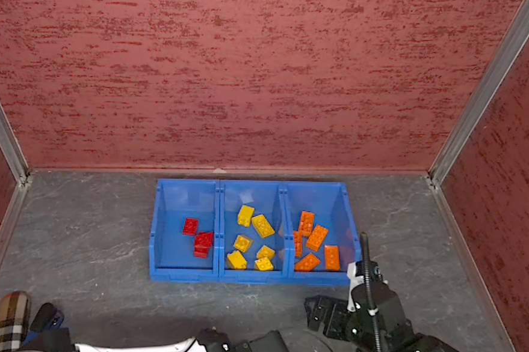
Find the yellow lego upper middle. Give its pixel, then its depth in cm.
(245, 212), 112.1 cm
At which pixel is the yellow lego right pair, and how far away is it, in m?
(241, 242), 1.069 m
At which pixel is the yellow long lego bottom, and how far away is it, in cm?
(262, 226), 109.9 cm
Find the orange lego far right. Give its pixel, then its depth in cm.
(306, 222), 110.6 cm
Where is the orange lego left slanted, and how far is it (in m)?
(310, 262), 1.041 m
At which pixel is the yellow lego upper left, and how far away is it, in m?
(237, 262), 1.012 m
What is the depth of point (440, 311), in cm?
97.4
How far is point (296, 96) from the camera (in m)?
1.069
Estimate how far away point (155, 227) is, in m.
0.981
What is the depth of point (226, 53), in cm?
97.6
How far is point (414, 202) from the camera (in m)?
1.182
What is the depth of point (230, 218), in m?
1.112
